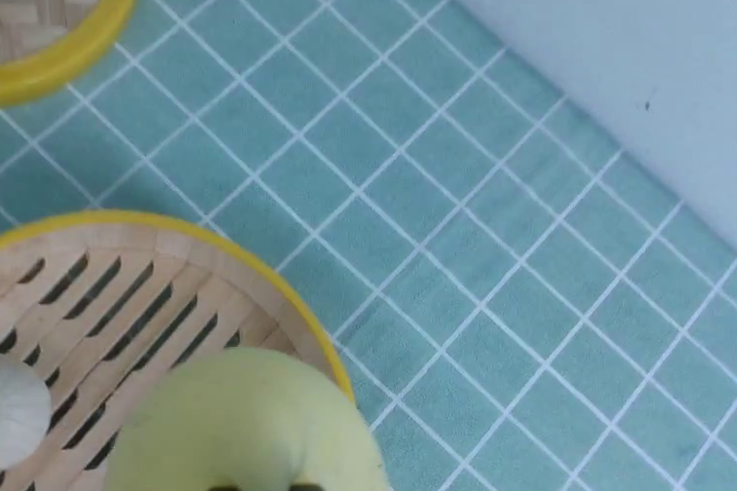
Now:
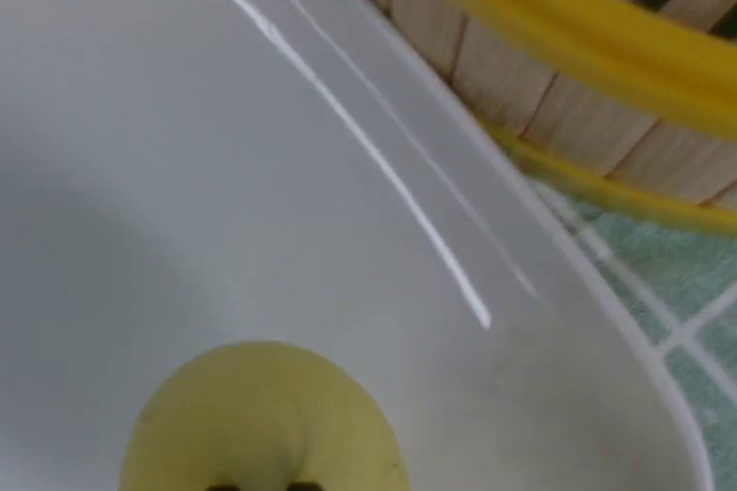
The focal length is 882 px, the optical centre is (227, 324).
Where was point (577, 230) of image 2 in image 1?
out of view
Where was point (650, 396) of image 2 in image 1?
out of view
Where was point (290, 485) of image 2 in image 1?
on the gripper
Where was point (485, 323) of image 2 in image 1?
out of view
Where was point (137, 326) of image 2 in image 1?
out of view
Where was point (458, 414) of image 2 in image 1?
out of view
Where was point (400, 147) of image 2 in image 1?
out of view
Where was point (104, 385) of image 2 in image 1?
out of view
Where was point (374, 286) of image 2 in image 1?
out of view
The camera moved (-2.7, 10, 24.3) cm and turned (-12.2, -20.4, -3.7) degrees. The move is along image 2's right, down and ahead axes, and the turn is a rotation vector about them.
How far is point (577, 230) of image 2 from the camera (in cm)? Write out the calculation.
Same point in image 1: out of view, so can't triangulate
Depth by eye ≈ 19.7 cm
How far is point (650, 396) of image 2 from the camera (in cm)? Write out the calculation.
Same point in image 1: out of view, so can't triangulate
Depth by eye ≈ 16.9 cm
